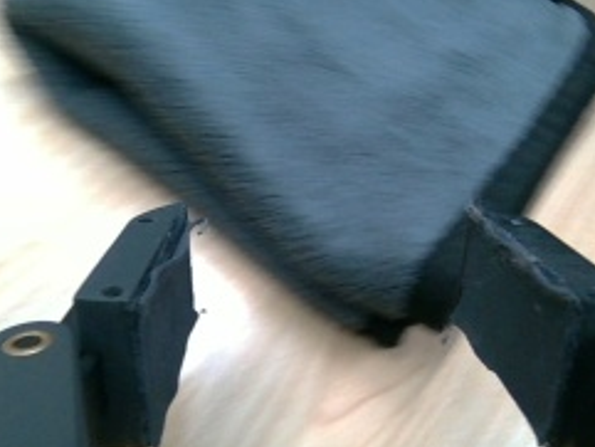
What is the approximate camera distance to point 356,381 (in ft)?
0.428

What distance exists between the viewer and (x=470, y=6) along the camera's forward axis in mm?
222

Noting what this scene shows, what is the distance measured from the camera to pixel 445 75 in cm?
19.2

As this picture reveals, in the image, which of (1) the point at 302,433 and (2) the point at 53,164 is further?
(2) the point at 53,164

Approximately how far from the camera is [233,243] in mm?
145

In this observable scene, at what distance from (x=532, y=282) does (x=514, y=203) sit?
0.313 feet

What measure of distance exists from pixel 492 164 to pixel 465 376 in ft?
0.227

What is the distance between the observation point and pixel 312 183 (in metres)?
0.146

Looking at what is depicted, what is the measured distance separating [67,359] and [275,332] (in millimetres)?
74

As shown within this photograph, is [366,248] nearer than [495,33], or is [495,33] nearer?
[366,248]

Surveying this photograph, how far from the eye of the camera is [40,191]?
0.458 feet

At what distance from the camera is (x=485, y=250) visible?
9.4cm

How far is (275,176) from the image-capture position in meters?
0.143

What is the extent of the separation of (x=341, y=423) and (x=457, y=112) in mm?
110

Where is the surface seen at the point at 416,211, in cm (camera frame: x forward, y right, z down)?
(14.9, 3.2, -0.3)

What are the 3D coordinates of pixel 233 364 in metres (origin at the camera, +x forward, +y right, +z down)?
(0.125, -0.015, 0.033)

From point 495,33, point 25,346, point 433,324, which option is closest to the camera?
point 25,346

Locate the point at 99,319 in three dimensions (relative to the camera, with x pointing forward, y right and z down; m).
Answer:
(0.068, -0.026, 0.012)

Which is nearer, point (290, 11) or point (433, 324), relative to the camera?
point (433, 324)

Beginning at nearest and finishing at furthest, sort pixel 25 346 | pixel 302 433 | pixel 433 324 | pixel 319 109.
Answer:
pixel 25 346
pixel 302 433
pixel 433 324
pixel 319 109

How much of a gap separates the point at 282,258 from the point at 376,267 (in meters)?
0.024

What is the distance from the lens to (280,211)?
140mm
